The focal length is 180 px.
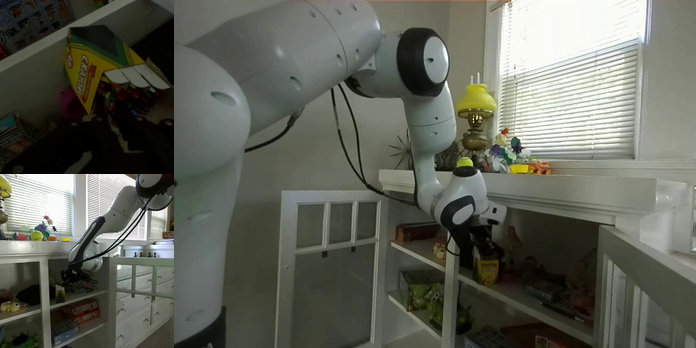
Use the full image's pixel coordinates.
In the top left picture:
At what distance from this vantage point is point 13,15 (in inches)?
14.93

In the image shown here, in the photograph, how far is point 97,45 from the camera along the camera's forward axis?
0.657 feet

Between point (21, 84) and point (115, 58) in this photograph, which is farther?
point (21, 84)

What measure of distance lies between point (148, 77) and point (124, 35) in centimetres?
11.6

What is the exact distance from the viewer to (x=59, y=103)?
1.012 feet

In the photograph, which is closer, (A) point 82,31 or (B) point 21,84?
(A) point 82,31

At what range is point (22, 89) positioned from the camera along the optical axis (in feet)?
0.804

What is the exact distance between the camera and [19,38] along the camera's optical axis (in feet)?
1.400

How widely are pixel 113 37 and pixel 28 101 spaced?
155 mm

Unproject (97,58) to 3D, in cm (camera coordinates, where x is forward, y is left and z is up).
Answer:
(18.5, -1.0, 3.0)

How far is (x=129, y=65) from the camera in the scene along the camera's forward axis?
0.184 metres

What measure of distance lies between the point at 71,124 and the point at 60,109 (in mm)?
207

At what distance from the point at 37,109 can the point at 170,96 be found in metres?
0.201

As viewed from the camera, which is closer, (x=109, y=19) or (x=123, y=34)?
(x=109, y=19)

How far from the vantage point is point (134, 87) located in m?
0.171

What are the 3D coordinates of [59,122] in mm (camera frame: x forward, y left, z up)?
(332, 53, -67)

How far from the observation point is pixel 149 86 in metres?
0.170
